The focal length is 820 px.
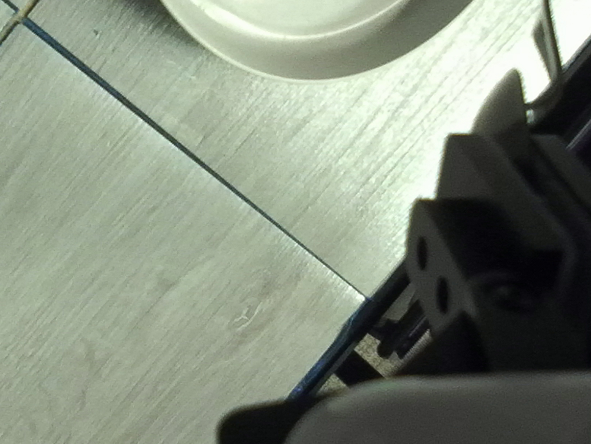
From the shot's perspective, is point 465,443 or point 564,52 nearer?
point 465,443

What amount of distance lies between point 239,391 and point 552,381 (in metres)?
0.459

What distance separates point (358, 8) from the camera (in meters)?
0.440

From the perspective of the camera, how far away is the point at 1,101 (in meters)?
0.353

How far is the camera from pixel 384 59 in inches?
17.44

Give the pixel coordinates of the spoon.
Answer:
[548, 48]

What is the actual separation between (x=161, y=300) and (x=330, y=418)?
388 mm

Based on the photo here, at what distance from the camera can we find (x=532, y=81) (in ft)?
1.805

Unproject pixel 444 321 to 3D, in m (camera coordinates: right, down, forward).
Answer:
(0.022, 0.015, 0.129)

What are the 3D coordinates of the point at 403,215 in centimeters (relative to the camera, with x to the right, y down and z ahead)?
(6.7, -0.5, 54.0)

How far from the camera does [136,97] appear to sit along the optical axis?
1.287 feet

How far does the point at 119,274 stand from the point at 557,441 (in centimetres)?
37.5

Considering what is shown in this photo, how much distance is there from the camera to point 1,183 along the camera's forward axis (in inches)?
14.60

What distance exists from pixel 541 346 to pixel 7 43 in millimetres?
295

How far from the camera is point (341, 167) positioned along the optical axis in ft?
1.609

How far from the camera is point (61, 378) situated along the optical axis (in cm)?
44.4

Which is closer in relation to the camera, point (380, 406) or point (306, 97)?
point (380, 406)

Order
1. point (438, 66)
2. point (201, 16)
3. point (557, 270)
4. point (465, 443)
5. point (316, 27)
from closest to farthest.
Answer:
point (465, 443), point (557, 270), point (201, 16), point (316, 27), point (438, 66)
